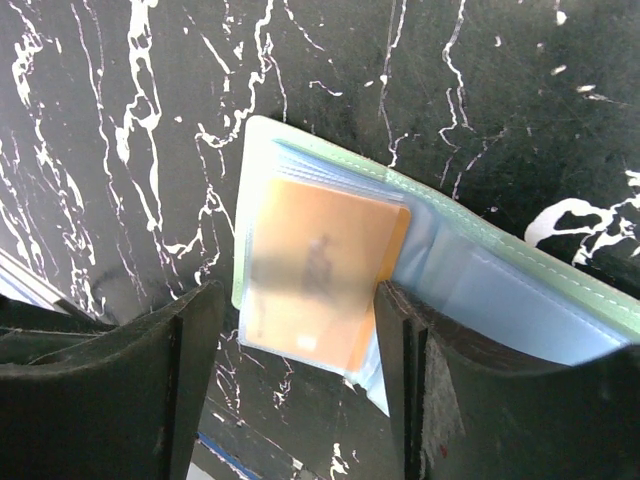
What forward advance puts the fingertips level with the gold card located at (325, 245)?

The gold card located at (325, 245) is 0.7 centimeters ahead.

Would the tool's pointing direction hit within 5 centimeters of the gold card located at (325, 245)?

yes

